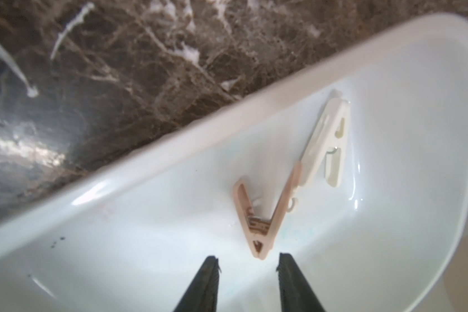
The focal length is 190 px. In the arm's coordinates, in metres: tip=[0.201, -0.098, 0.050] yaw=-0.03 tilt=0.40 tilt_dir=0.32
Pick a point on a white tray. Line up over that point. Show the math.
White tray: pixel (370, 236)
Where the gripper would land: (228, 217)
Gap right in the picture ≈ 0.112 m
Gap up in the picture ≈ -0.028 m
Picture right, in the arm's axes = (cos(yaw), sin(yaw)) = (cos(-0.03), sin(-0.03)) = (1.000, -0.030)
Picture up, in the arm's axes = (-sin(yaw), cos(yaw)) = (0.030, 1.000)
Move = gap right × picture right + gap up × picture up = 0.112 × (1.000, -0.030) + (-0.028) × (0.030, 1.000) = (0.111, -0.031) m
Target = tip + move = (0.201, -0.098) + (0.111, -0.031) = (0.312, -0.129) m
Length of the move = √(0.111² + (-0.031)²) = 0.115 m
Already lined up (within 0.02 m)? 0.115 ≥ 0.02, so no
